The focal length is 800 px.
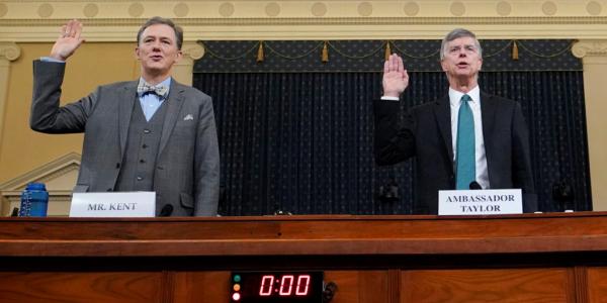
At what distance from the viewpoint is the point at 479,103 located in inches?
99.2

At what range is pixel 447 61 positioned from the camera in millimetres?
2576

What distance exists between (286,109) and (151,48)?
520 cm

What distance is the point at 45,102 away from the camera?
7.83ft

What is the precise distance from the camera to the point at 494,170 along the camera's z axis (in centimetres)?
236

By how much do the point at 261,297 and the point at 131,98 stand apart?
1.15 meters

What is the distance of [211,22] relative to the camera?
25.8 feet

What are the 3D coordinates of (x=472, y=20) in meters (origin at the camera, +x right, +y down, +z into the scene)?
(1.64, -1.27, 7.73)

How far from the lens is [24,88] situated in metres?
7.80

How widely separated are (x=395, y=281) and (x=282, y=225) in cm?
28

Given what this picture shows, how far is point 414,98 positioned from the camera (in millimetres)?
7645

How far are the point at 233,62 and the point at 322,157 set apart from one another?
50.4 inches

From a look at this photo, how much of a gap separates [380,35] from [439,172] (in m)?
5.47

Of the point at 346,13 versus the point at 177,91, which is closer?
the point at 177,91

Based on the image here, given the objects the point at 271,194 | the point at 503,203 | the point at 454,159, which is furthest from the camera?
the point at 271,194

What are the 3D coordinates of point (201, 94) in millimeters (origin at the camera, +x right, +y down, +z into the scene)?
(-333, -187, 2611)

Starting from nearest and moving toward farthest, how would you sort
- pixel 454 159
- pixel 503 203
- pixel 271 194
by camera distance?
pixel 503 203 < pixel 454 159 < pixel 271 194

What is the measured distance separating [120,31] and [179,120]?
570cm

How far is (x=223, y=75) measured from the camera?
7805 millimetres

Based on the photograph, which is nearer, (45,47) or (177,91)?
(177,91)

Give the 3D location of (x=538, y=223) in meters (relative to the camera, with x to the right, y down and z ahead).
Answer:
(0.50, 0.15, 1.69)

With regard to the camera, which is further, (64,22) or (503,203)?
(64,22)

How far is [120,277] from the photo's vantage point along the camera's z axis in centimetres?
163
